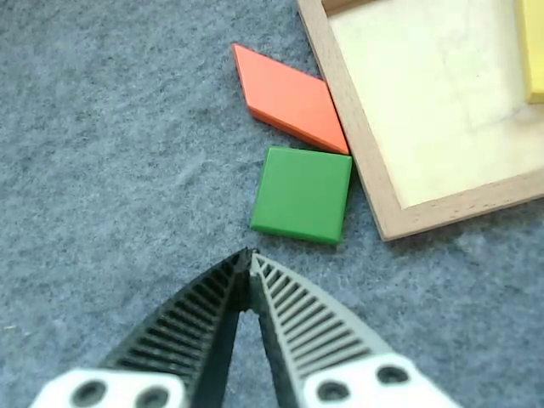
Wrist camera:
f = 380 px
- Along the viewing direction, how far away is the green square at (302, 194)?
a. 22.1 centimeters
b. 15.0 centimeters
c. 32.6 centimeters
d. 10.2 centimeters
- b.
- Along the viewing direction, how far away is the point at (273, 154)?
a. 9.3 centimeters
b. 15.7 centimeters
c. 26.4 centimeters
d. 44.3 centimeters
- b.
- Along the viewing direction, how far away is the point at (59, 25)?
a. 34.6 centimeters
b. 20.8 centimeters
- b.
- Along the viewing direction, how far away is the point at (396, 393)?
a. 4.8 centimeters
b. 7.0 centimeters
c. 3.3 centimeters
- b.
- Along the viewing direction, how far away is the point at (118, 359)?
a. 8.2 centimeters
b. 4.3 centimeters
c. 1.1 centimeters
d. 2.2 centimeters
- a.
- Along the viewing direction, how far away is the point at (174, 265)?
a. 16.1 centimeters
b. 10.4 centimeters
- a.
